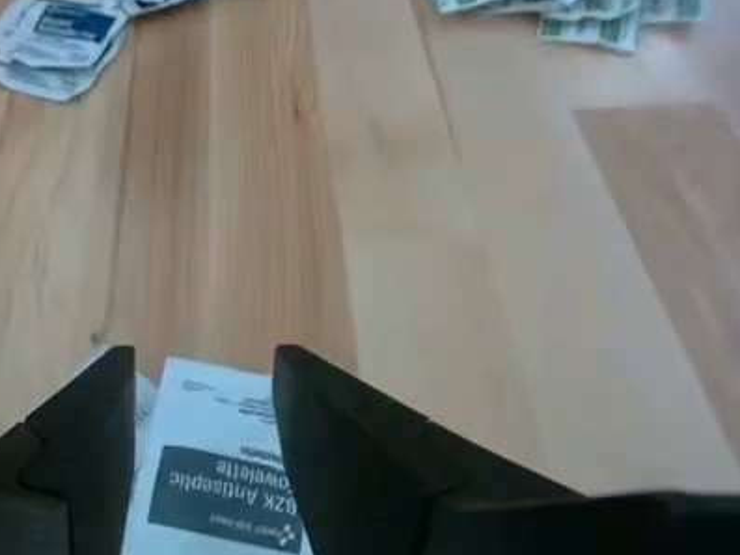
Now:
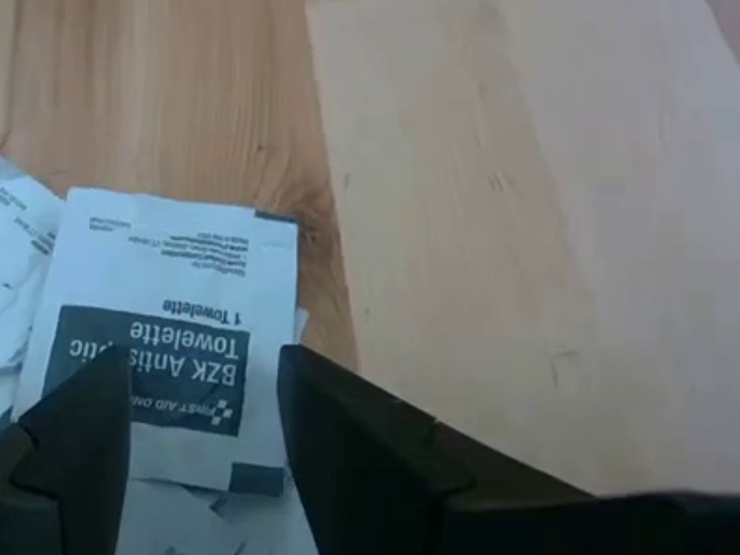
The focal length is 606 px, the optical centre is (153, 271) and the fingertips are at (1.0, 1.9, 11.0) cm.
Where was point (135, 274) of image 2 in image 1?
[218, 426]
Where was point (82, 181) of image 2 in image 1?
[175, 355]
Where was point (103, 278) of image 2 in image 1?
[195, 427]
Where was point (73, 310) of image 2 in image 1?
[172, 449]
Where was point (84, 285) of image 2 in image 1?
[180, 432]
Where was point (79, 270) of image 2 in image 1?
[176, 421]
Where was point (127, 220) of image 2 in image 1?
[212, 384]
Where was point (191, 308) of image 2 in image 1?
[261, 453]
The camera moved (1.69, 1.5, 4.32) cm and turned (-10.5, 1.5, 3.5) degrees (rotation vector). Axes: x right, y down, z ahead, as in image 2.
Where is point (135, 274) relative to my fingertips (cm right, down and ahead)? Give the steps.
In image 1: (218, 426)
Lens distortion: small
With the camera's turn undone = (218, 426) rotated by (10.5, -1.5, -3.5) degrees = (206, 308)
Shift in x = 206 - 135 = 71 px
Pixels from centre = 206 - 153 = 53 px
Depth = (focal length × move right - pixels from centre × move ahead) / shift = (606 × 1.69 - 53 × 4.32) / 71 = (1024.14 - 228.96) / 71 = 795.18 / 71 = 11.2 cm
Right of the camera = (x - centre x) × depth / focal length = (135 - 153) × 11.2 / 606 = -0.3 cm
Down from the camera = (y - centre y) × depth / focal length = (274 - 271) × 11.2 / 606 = 0.1 cm
From the fingertips = (right, down, depth) - fingertips = (-0.3, 0.1, 11.2) - (1.0, 1.9, 11.0) = (-1.3, -1.8, 0.2) cm
Would the fingertips close on that exact spot? maybe
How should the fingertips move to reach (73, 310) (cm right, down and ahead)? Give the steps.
In image 1: (172, 449)
Lens distortion: small
With the camera's turn undone = (172, 449) rotated by (10.5, -1.5, -3.5) degrees = (163, 332)
Shift in x = 163 - 73 = 90 px
Pixels from centre = 163 - 153 = 10 px
Depth = (focal length × move right - pixels from centre × move ahead) / shift = (606 × 1.69 - 10 × 4.32) / 90 = (1024.14 - 43.2) / 90 = 980.94 / 90 = 10.9 cm
Right of the camera = (x - centre x) × depth / focal length = (73 - 153) × 10.9 / 606 = -1.4 cm
Down from the camera = (y - centre y) × depth / focal length = (310 - 271) × 10.9 / 606 = 0.7 cm
From the fingertips = (right, down, depth) - fingertips = (-1.4, 0.7, 10.9) - (1.0, 1.9, 11.0) = (-2.4, -1.2, -0.1) cm
Would the fingertips close on that exact spot? maybe
